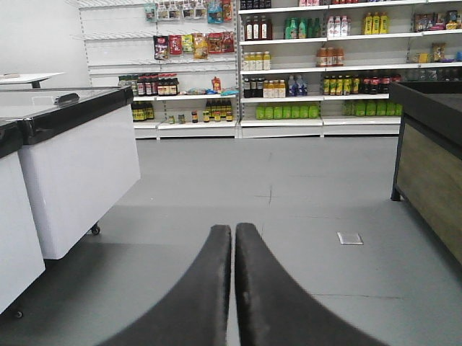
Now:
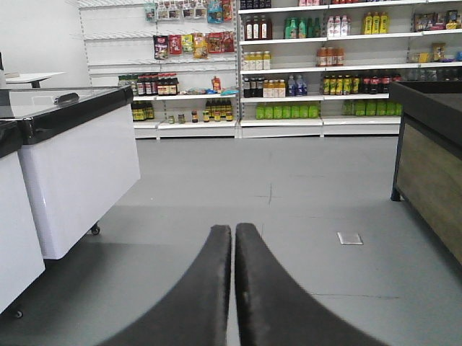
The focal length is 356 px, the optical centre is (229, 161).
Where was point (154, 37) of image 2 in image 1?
[154, 38]
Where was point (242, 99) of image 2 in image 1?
[242, 100]
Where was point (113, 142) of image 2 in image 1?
[113, 142]
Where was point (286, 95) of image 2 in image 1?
[287, 95]
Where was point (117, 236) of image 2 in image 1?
[117, 236]
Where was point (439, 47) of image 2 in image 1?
[440, 47]
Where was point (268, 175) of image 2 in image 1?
[269, 175]
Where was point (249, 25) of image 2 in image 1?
[249, 25]
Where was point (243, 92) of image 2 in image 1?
[243, 92]
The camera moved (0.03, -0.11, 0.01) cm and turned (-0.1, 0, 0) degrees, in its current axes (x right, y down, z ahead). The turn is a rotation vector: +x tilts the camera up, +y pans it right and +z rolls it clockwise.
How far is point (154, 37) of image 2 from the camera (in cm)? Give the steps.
Same point in image 1: (154, 38)
Lens distortion: small
Corrected for the turn = (154, 38) rotated by (0.1, 0, 0) degrees = (154, 37)
Parallax in x = 154 - 154 = 0 px, too small to triangulate
Depth: about 394.8 cm
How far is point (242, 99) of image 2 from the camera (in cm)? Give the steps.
Same point in image 1: (242, 100)
Lens distortion: small
Corrected for the turn = (242, 100) rotated by (0.1, 0, 0) degrees = (242, 99)
Parallax in x = 242 - 242 = 0 px, too small to triangulate
Depth: about 385.3 cm
